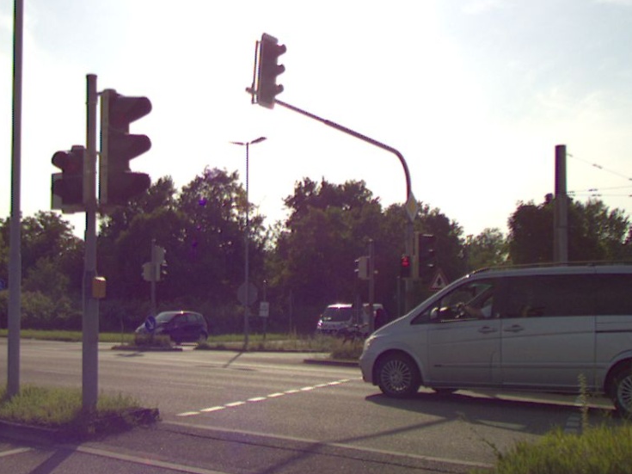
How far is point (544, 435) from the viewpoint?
923 centimetres

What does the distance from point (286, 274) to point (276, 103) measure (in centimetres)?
5100

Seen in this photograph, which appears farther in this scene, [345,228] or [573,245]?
[345,228]

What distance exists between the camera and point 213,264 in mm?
67281

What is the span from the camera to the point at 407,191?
2251 centimetres

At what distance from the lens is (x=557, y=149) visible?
4360 centimetres

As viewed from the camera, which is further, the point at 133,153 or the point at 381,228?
the point at 381,228

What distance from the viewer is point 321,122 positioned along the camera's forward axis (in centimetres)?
1904

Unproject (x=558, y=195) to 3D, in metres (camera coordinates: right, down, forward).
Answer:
(11.24, -1.85, 43.35)

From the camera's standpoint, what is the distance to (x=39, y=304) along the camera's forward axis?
57.8 metres

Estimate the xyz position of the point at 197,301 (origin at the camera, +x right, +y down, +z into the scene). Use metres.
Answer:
(-9.40, 4.92, 67.00)

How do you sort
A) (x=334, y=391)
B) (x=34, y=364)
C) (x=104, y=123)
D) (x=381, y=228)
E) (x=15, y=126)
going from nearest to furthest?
(x=104, y=123) < (x=15, y=126) < (x=334, y=391) < (x=34, y=364) < (x=381, y=228)

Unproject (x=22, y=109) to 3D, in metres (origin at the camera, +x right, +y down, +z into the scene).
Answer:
(-3.27, -1.40, 9.28)

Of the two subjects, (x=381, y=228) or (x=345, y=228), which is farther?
(x=381, y=228)

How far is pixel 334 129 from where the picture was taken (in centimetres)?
1943

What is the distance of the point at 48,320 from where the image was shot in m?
56.6

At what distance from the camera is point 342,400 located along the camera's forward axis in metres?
12.3

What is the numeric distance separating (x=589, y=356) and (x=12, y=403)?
280 inches

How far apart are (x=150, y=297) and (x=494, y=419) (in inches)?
2279

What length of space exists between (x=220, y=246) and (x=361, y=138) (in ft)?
192

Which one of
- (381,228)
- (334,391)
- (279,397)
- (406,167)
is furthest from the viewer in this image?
(381,228)

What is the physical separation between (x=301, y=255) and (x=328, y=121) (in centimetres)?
4805

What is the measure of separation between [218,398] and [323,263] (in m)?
54.2
